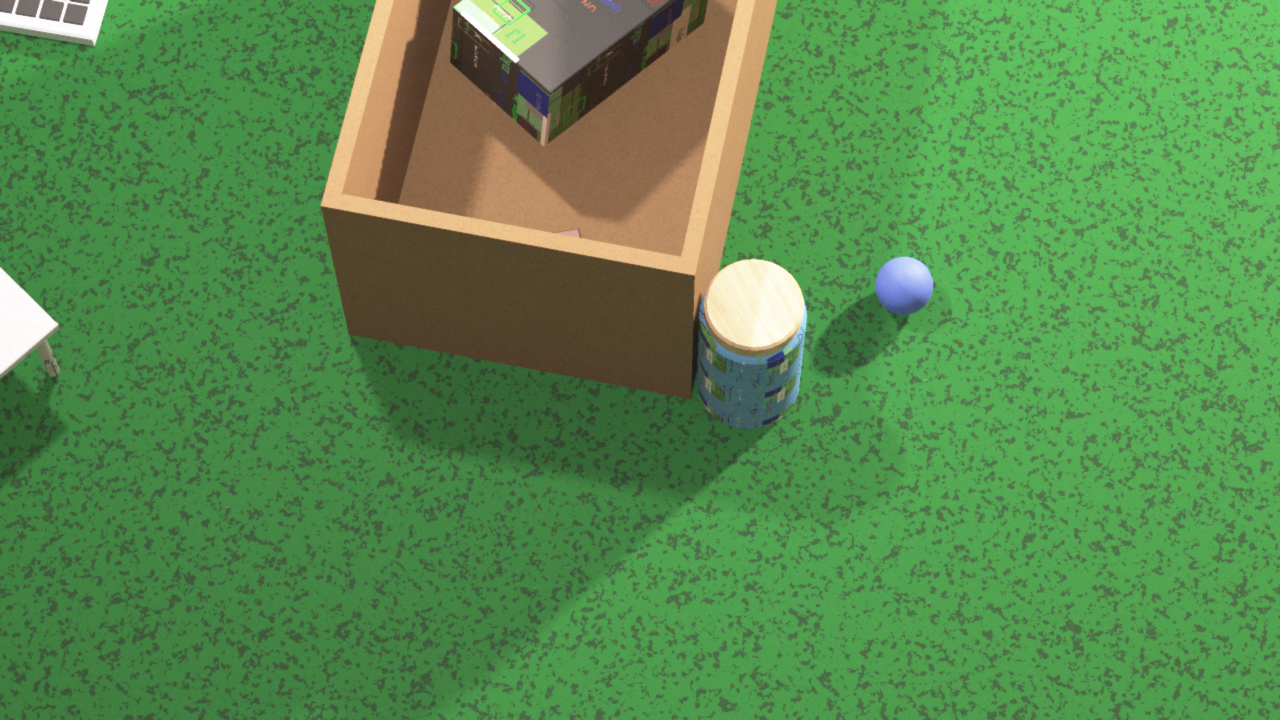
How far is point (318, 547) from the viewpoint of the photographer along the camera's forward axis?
231.7cm

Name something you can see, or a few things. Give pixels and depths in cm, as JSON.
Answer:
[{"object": "jar", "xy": [750, 344], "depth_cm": 221.9}]

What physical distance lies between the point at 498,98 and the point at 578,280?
0.213 meters

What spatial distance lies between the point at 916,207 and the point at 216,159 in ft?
1.752

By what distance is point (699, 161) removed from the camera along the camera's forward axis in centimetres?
243.5

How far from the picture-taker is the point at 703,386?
2325mm

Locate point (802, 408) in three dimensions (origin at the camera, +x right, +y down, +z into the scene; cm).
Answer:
(12.0, 3.6, 235.9)

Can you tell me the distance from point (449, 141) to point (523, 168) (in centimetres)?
6.1

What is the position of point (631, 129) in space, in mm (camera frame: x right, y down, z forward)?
(-7, -176, 2446)

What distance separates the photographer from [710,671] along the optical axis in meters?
2.280

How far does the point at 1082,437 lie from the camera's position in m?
2.349

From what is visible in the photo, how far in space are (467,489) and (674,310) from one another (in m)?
0.229

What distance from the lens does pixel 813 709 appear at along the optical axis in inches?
89.32

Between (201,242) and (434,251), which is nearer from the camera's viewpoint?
(434,251)

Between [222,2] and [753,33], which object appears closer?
[753,33]

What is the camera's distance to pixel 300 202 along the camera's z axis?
95.52 inches

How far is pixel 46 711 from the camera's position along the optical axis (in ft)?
7.447
